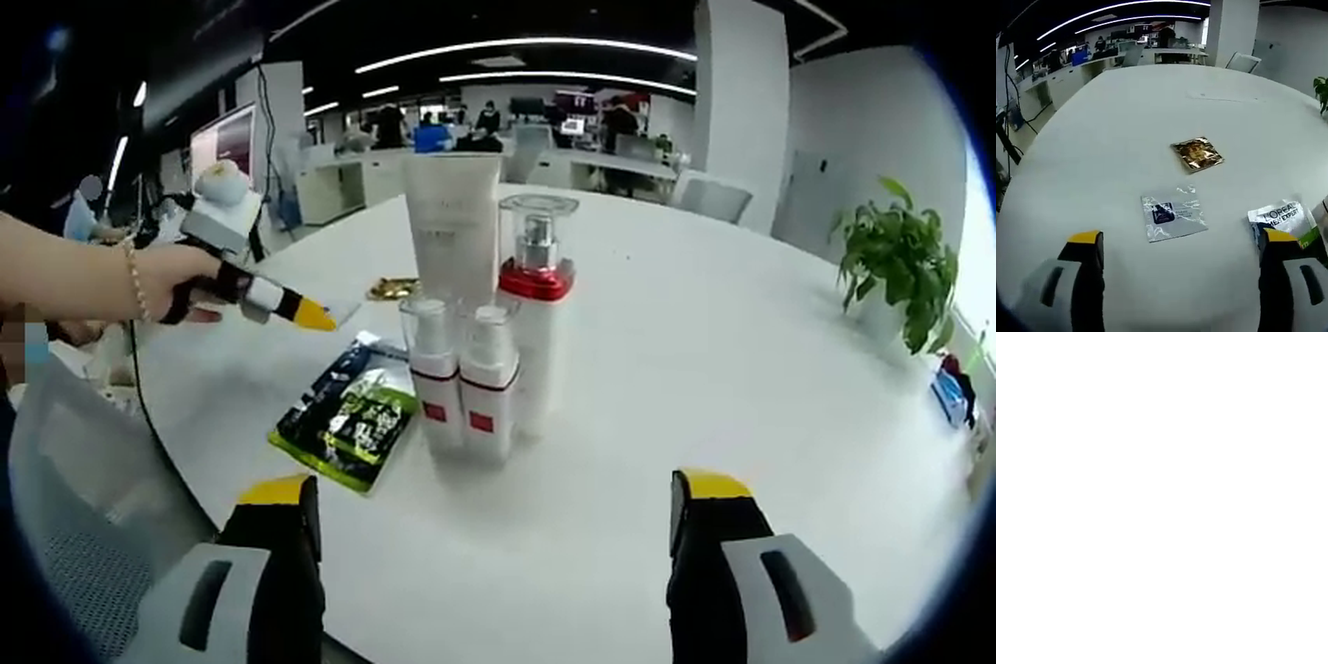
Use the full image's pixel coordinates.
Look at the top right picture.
What's the additional depth of the gold sachet at 1197,153 compared with the silver sachet at 1172,216?
A. 0.061 m B. 0.035 m C. 0.020 m
A
Measure the straight-line distance from the silver sachet at 1172,216 to pixel 1200,192.
A. 0.094 m B. 0.046 m C. 0.023 m
B
Depth of pixel 1200,192 from the viewer?
A. 0.344 m B. 0.171 m C. 0.690 m
B
What's the distance to pixel 1119,154 from the camera position?
A. 0.087 m B. 0.139 m C. 0.355 m D. 0.222 m
D
Distance of pixel 1224,163 from the lens?
A. 0.135 m B. 0.199 m
B
